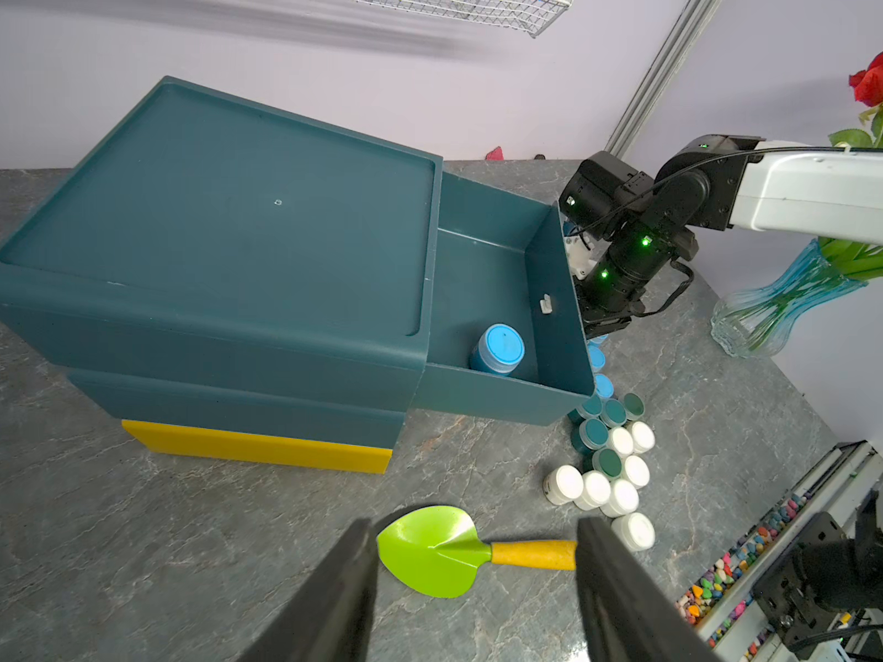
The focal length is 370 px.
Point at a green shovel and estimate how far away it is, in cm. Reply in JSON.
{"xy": [432, 550], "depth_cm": 35.1}
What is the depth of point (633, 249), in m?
0.348
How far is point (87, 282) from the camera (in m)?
0.174
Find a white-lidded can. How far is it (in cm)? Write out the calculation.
Location: (562, 486)
Edges: (544, 494), (581, 476)
Span in the image = √((581 - 544)² + (494 - 476)²) = 41 px
True span ≈ 4.4 cm
Depth = focal length · true span / span in the image = 370 · 4.4 / 41 = 39.7 cm
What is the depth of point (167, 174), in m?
0.220
